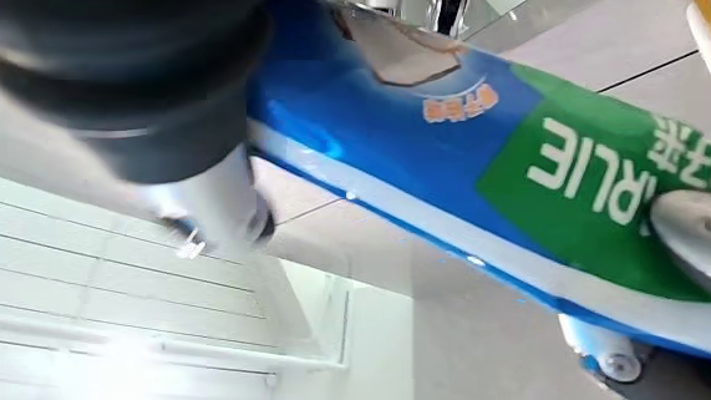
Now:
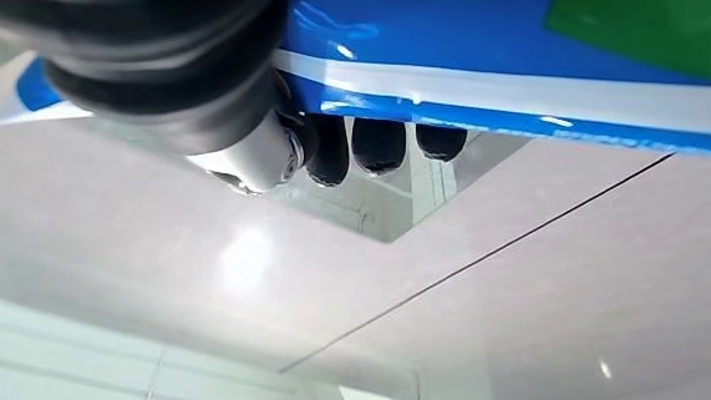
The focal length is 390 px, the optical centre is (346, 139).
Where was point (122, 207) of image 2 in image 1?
hidden
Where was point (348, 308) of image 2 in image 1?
[298, 196]
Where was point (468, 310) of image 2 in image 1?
hidden
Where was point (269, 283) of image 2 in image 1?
hidden
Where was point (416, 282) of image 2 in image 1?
hidden
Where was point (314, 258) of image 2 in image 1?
hidden
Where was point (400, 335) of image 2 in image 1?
[342, 223]
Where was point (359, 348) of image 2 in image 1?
[303, 231]
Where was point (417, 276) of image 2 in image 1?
hidden
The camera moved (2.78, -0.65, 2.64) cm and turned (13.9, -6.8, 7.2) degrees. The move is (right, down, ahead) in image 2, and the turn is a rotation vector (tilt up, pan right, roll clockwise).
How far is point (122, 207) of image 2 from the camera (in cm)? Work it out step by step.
Match in image 1: hidden, so can't triangulate
Estimated depth: about 82.8 cm
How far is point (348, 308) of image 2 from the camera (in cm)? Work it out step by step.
Match in image 1: (298, 196)
Lens distortion: small
Without the rotation = (298, 196) rotated by (-13.9, 6.8, -7.2) degrees = (357, 300)
Disparity in x = 357 - 348 = 9 px, too small to triangulate
Estimated depth: about 103.4 cm
